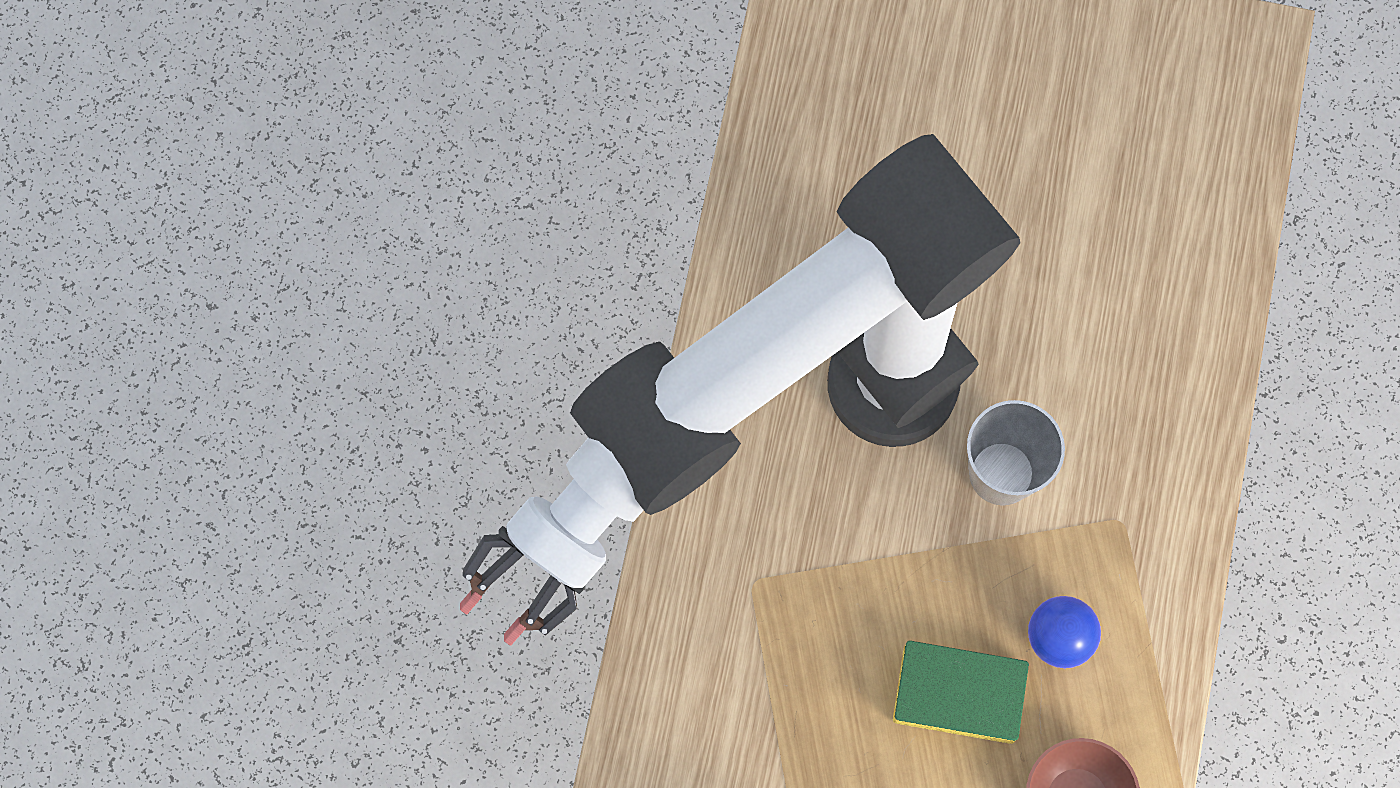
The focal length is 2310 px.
- distance from camera to the cup @ (x=1013, y=451) (meters): 2.2
- the sponge @ (x=961, y=692) z distance from camera (meters): 2.1
- distance from camera to point (x=210, y=602) (meters): 2.8
- the ball @ (x=1064, y=632) camera range (meters): 2.1
- estimated depth of point (x=855, y=395) (meters): 2.2
- depth reading for point (x=1045, y=480) (meters): 2.1
- sensor-to-point (x=938, y=361) distance (meters): 2.1
